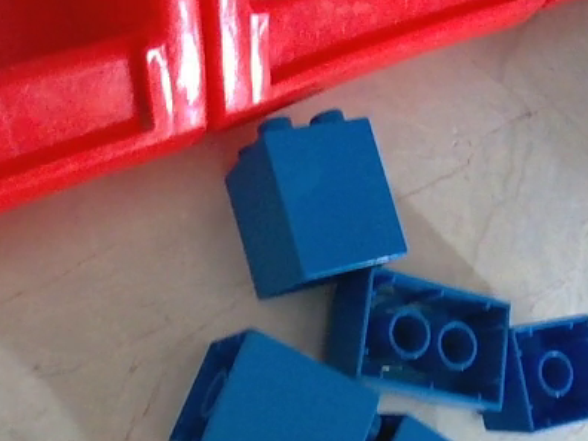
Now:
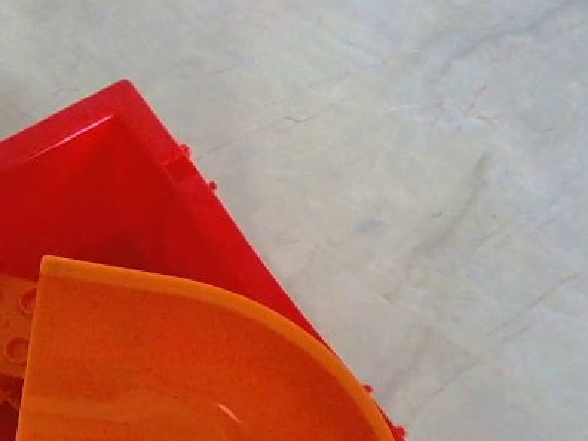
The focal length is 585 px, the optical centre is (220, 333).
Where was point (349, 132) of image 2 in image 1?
out of view
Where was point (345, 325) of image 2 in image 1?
out of view
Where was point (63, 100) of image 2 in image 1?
out of view
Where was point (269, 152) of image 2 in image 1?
out of view
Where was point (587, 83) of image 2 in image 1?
out of view
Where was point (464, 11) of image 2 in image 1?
out of view
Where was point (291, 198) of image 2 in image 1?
out of view
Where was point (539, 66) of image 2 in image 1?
out of view
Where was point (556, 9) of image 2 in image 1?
out of view
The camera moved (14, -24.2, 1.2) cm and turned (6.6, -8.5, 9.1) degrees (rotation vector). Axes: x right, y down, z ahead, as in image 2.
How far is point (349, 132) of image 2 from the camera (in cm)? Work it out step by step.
Match in image 1: out of view, so can't triangulate
Estimated depth ≈ 27.2 cm
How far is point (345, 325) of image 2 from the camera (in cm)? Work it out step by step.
Match in image 1: out of view, so can't triangulate
Estimated depth ≈ 24.6 cm
